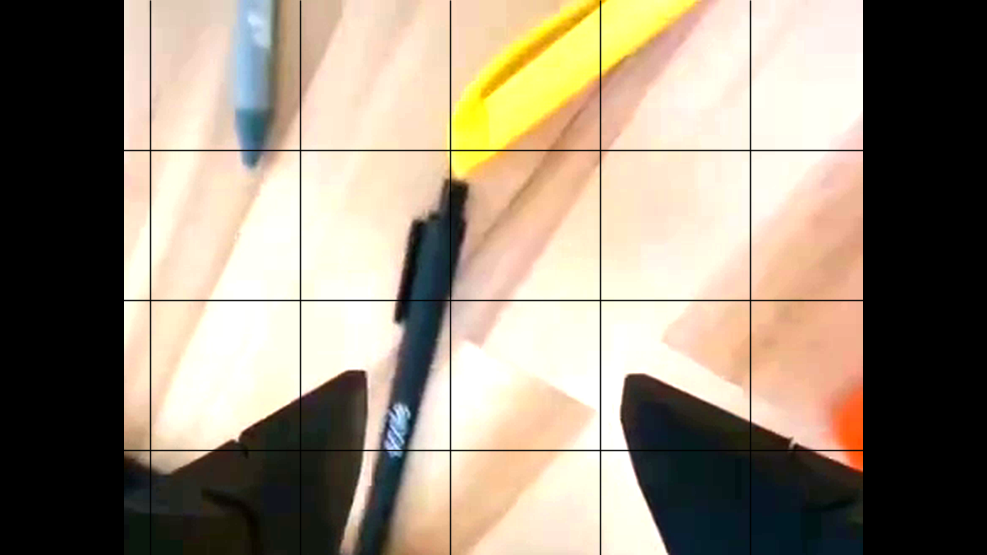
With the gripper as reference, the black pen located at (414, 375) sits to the left.
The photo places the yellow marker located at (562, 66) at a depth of 0.114 m.
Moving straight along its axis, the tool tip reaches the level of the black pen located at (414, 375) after 0.043 m.
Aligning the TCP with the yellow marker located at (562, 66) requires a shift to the right.
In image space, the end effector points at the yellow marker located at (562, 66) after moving up.
